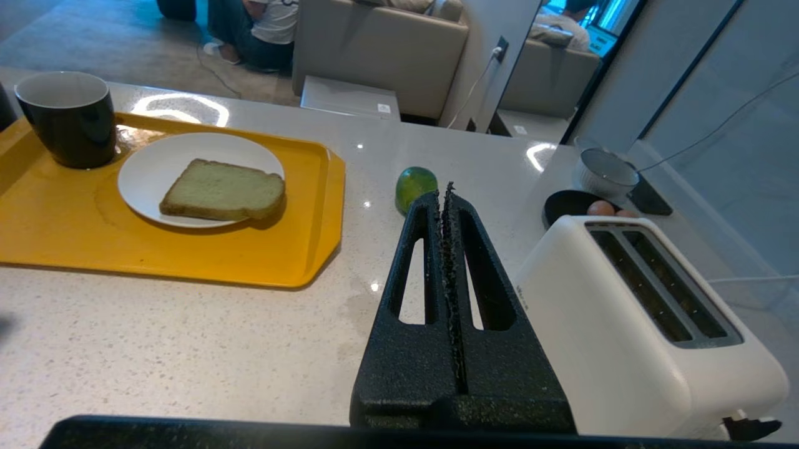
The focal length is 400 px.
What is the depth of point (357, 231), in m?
0.562
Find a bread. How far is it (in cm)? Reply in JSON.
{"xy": [220, 191], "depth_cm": 51.0}
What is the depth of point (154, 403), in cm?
35.0
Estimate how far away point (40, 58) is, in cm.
204.0
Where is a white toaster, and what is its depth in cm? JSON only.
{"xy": [664, 366], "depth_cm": 30.9}
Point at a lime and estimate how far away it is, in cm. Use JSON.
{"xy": [417, 181], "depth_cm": 58.1}
